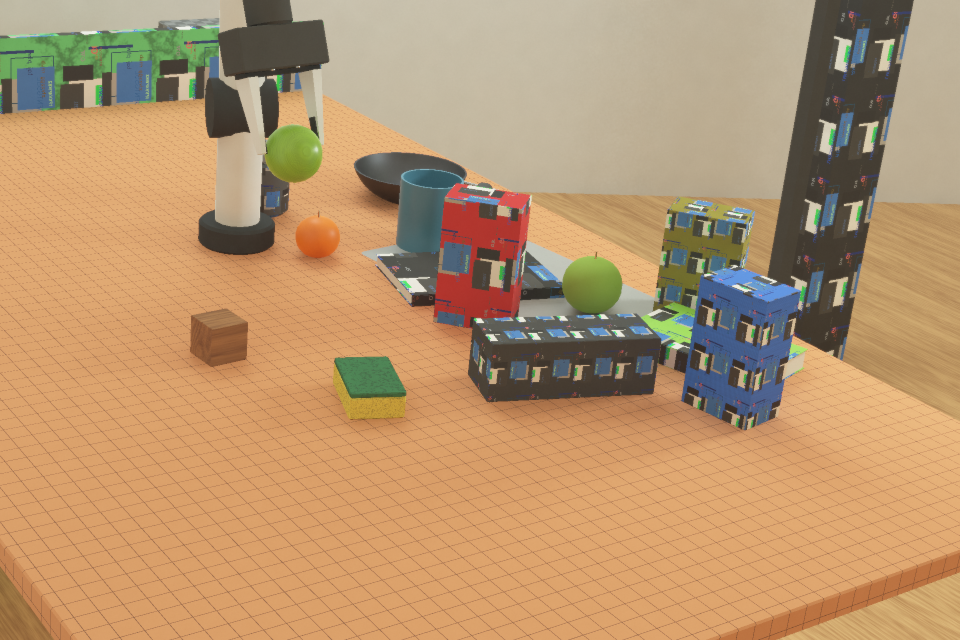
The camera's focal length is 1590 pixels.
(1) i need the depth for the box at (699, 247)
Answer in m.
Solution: 2.09
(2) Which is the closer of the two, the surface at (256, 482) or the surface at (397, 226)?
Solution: surface at (256, 482)
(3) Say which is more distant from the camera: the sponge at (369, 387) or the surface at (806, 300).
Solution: surface at (806, 300)
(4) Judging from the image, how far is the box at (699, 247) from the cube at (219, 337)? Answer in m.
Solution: 0.65
